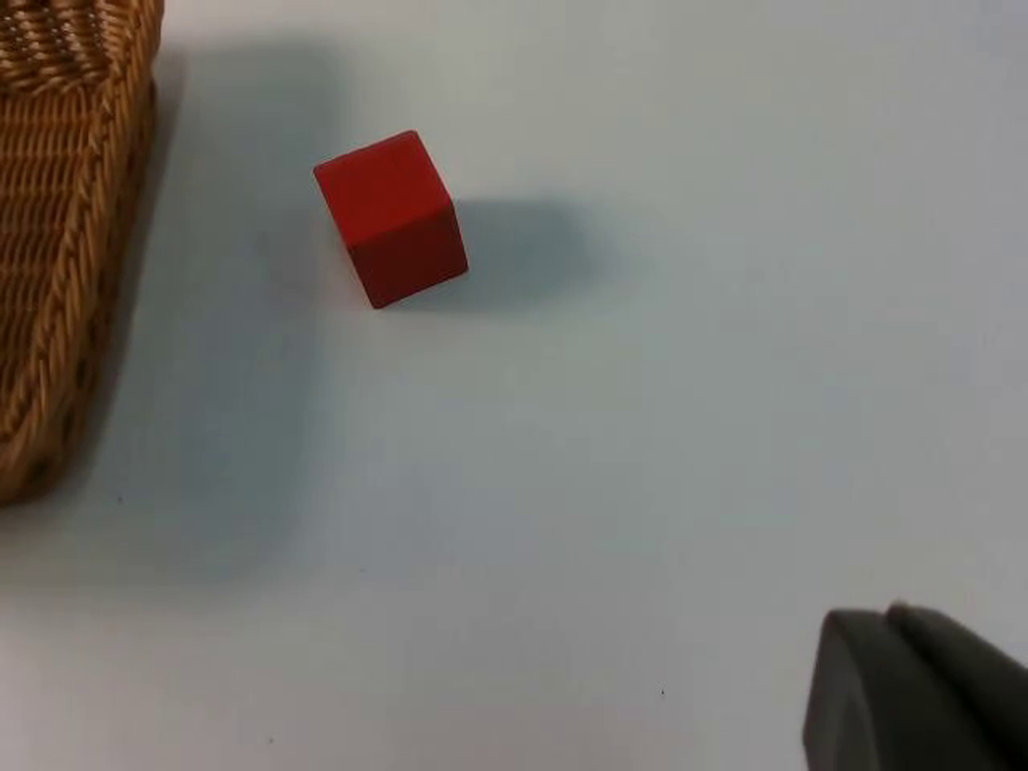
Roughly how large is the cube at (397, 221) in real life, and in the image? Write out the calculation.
True size: about 6.7 cm
Edges: (366, 148), (426, 288)
Apparent size = sqrt((426 - 366)^2 + (288 - 148)^2) = 152 px
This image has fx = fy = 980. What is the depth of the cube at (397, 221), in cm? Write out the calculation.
Distance = focal length * true size / apparent size = 980 * 6.7 / 152 = 43.2 cm
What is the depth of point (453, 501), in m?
0.406
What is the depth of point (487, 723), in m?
0.364
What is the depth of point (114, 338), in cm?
45.8
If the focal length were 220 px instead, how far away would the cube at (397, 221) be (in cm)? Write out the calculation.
Distance = focal length * true size / apparent size = 220 * 6.7 / 152 = 9.7 cm
